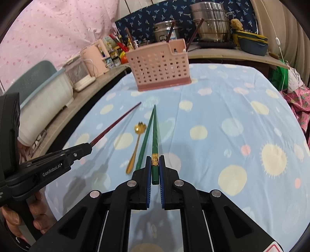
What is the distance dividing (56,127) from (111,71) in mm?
492

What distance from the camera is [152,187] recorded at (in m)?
0.167

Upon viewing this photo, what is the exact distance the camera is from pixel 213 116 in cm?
22.9

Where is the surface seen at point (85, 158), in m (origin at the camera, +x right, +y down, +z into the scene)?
(-0.168, 0.068, 0.247)

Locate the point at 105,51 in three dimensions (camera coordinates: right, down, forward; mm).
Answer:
(-329, -513, 611)

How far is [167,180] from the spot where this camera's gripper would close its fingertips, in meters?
0.052

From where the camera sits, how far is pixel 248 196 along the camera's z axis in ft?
0.362

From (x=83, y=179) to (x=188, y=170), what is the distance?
20.9 cm

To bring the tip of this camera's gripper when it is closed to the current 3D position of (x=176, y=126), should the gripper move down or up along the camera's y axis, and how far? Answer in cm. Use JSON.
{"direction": "up", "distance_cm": 4.5}

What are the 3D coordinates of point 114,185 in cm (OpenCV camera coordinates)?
(-7.1, 9.5, 18.5)

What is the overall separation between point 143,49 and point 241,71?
383 millimetres

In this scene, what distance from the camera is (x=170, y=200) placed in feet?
0.203

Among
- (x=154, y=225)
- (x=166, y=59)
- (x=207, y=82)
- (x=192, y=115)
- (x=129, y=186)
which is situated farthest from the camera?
(x=207, y=82)

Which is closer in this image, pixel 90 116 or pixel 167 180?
pixel 167 180

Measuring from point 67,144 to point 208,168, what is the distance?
15.83 inches

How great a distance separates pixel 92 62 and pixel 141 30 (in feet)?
2.607

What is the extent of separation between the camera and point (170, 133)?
0.232 metres

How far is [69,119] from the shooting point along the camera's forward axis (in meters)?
0.369

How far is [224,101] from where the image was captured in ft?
0.820

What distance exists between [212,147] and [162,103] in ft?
0.581

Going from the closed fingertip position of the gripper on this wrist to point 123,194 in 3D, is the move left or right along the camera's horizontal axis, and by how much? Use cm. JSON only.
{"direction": "left", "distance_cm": 2.0}

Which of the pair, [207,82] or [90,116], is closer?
[207,82]

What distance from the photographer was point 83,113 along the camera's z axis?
1.440 feet

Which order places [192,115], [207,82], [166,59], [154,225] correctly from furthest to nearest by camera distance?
1. [207,82]
2. [166,59]
3. [192,115]
4. [154,225]

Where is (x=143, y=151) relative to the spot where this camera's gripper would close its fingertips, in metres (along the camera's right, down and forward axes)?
(-0.024, 0.003, 0.091)

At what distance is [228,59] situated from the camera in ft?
1.579
